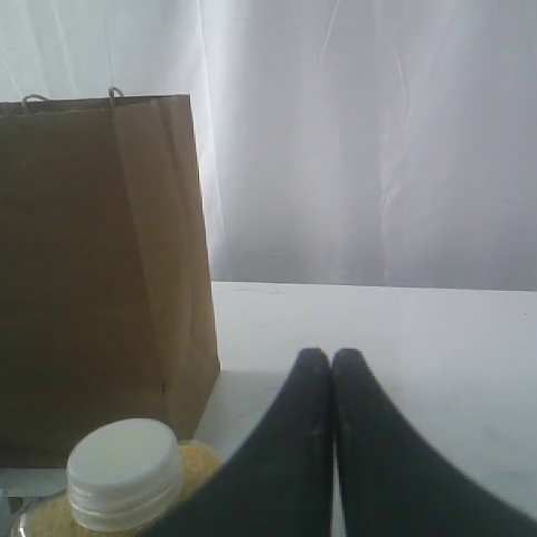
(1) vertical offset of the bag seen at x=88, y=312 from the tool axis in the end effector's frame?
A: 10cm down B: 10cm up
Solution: A
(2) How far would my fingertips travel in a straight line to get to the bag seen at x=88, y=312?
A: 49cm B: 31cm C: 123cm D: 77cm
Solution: B
